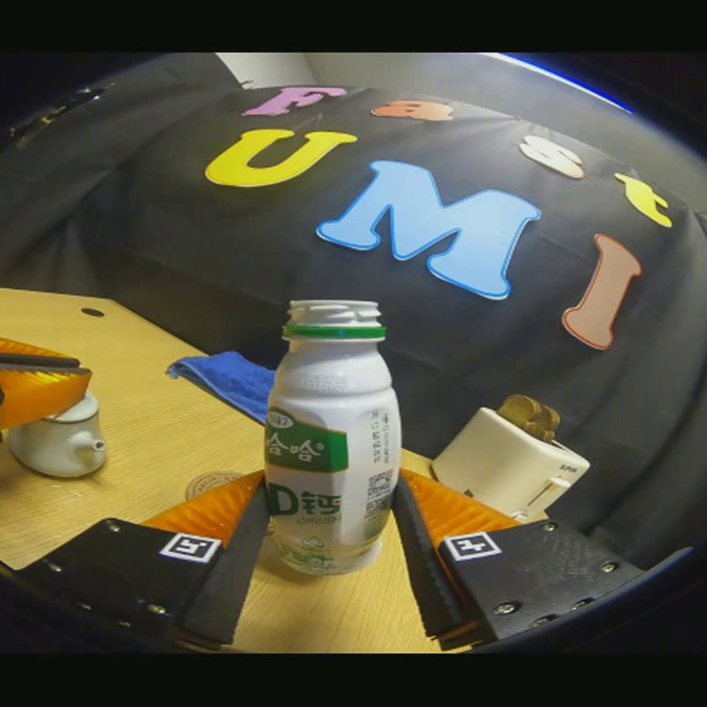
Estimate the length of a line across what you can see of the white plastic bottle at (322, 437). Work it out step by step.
Actual size ≈ 5.2 cm
Opposite edges: (264, 437), (400, 437)
Size in pixels = 400 - 264 = 136 px
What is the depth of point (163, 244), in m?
0.68
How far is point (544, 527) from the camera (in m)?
0.07
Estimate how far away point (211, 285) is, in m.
0.69
